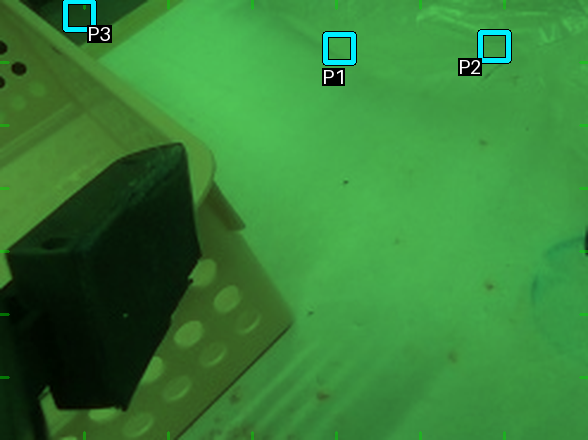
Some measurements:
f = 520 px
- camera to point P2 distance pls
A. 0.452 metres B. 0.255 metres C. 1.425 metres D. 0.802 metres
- B
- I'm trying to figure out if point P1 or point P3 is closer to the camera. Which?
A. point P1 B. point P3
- A
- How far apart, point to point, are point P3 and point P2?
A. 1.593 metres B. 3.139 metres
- A
